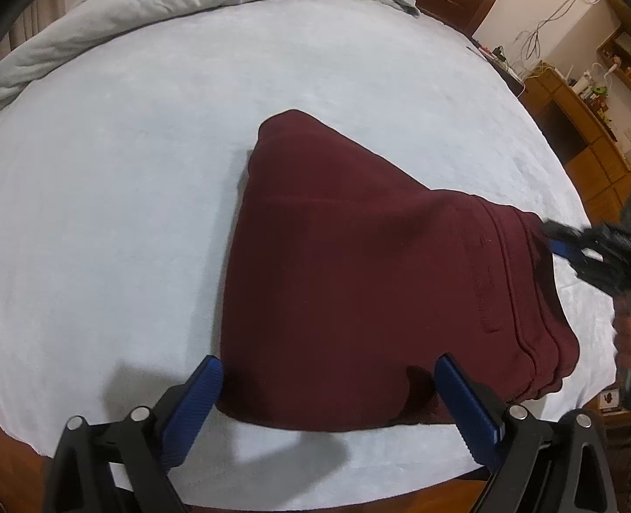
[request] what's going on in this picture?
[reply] a folded dark red piece of fabric lies on a pale bed, with black grippers with blue pads around it and wooden furniture in the background.
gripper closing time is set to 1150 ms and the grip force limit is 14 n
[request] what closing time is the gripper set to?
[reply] the gripper closing time is set to 1150 ms.
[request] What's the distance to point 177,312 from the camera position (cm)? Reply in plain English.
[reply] Somewhere near 16.5 cm.
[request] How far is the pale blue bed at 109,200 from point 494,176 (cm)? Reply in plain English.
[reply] Just about 50.1 cm.
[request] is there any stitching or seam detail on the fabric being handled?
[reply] yes, there are seam lines running along its right side.
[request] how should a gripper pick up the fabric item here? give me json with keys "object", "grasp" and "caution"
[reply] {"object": "dark red folded cloth", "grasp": "pinch a folded edge gently and lift slowly", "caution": "it's soft and may unfold, so support it from more than one side if you can"}
